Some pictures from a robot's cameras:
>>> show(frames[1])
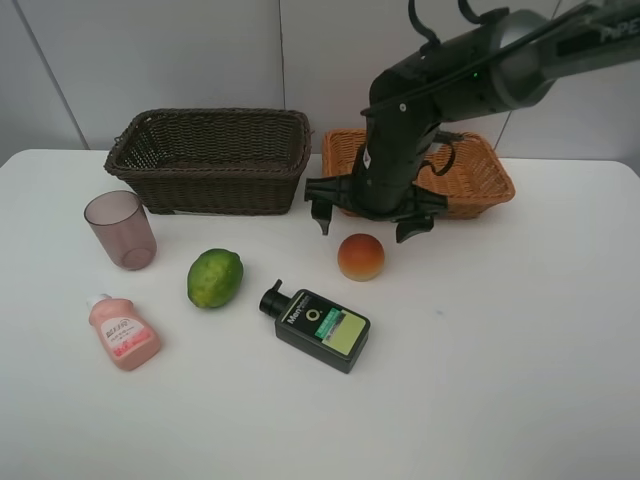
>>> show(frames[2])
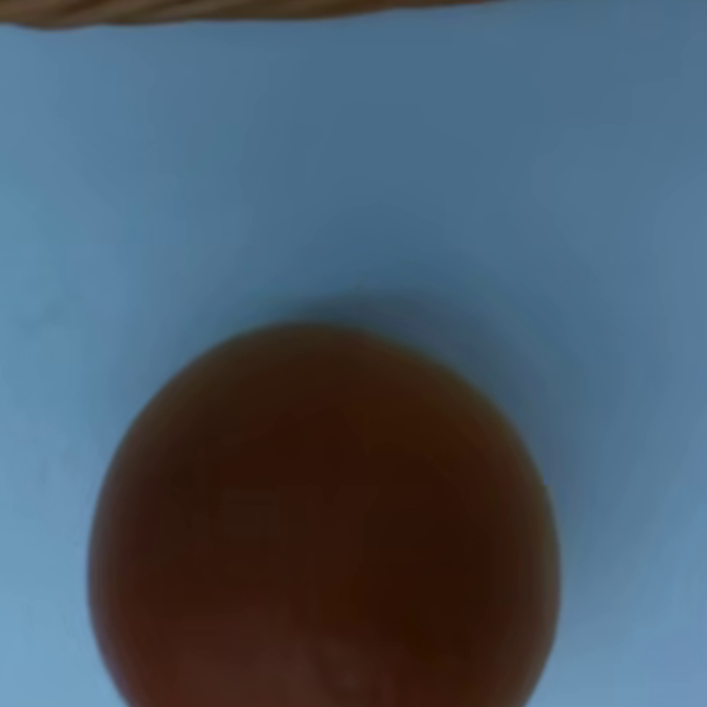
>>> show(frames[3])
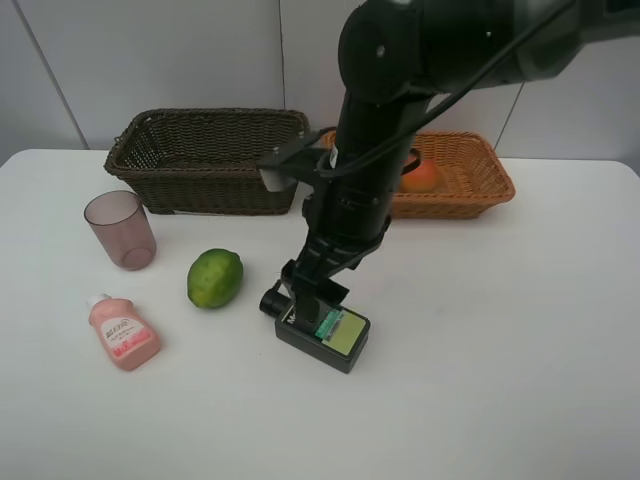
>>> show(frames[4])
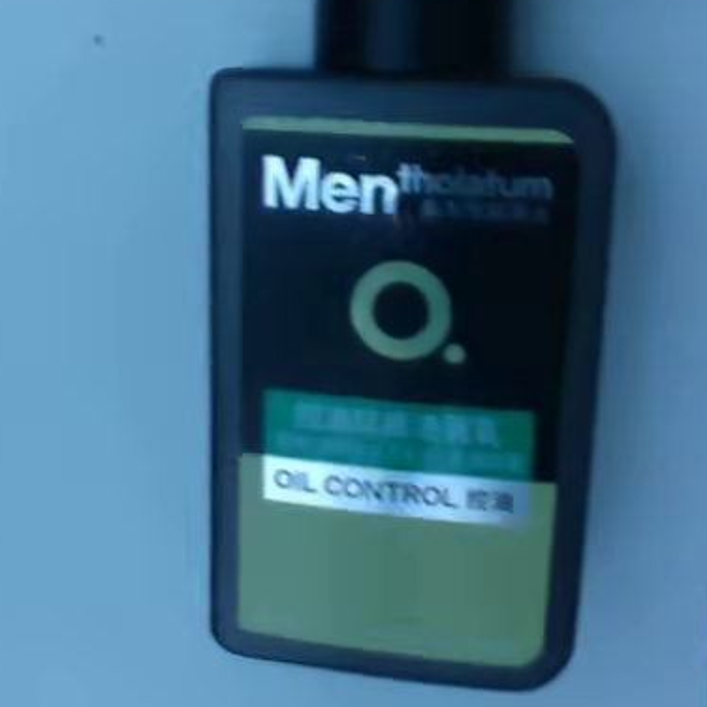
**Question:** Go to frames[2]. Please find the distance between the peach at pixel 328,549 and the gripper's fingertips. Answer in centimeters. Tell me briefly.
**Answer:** roughly 2.0 centimetres

